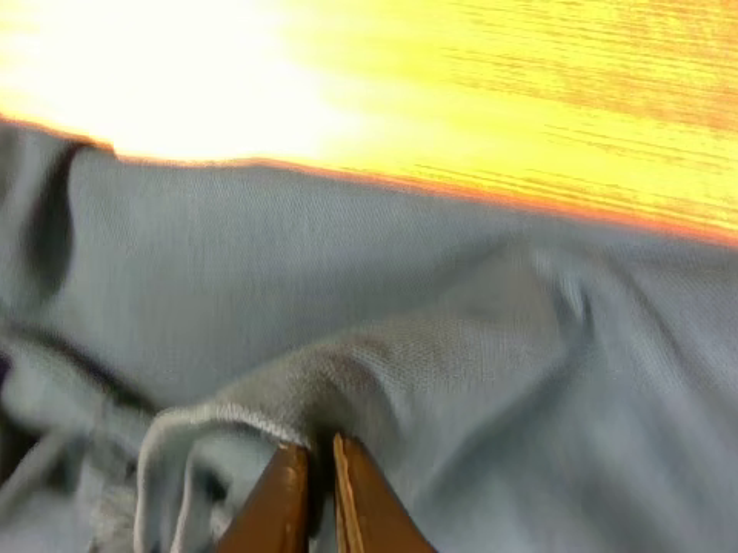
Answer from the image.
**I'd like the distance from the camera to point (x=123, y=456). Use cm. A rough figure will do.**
approx. 17 cm

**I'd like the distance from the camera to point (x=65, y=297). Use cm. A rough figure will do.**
approx. 18 cm

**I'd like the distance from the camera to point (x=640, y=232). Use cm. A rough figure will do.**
approx. 16 cm

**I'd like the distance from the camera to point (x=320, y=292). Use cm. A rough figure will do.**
approx. 17 cm

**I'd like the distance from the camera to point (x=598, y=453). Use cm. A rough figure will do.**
approx. 16 cm

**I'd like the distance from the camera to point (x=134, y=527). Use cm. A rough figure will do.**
approx. 16 cm

